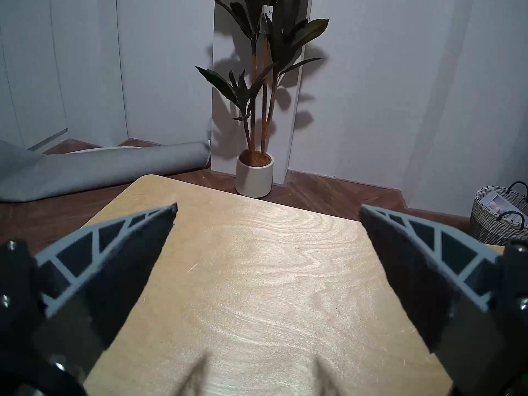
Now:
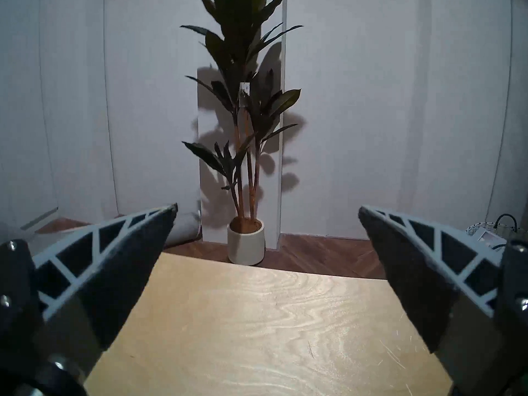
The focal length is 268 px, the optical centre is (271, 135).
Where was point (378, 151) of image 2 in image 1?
[401, 97]
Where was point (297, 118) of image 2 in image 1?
[320, 52]
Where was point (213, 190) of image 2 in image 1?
[225, 121]
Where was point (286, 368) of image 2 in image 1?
[309, 327]
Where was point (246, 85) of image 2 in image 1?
[269, 9]
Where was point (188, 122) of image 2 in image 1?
[202, 47]
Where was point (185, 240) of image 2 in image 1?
[193, 167]
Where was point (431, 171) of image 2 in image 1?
[452, 125]
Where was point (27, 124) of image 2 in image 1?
[35, 43]
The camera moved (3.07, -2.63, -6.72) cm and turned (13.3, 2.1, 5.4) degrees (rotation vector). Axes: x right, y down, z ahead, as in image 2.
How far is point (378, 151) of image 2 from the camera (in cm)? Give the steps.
In image 1: (401, 97)
Lens distortion: small
Corrected for the turn = (401, 97) rotated by (-13.3, -2.1, -5.4) degrees = (387, 148)
Shift in x = 387 − 378 = 9 px, too small to triangulate
Depth by eye ≈ 167.6 cm
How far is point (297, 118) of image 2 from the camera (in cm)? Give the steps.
In image 1: (320, 52)
Lens distortion: small
Corrected for the turn = (320, 52) rotated by (-13.3, -2.1, -5.4) degrees = (303, 113)
Shift in x = 303 − 297 = 6 px, too small to triangulate
Depth by eye ≈ 171.5 cm
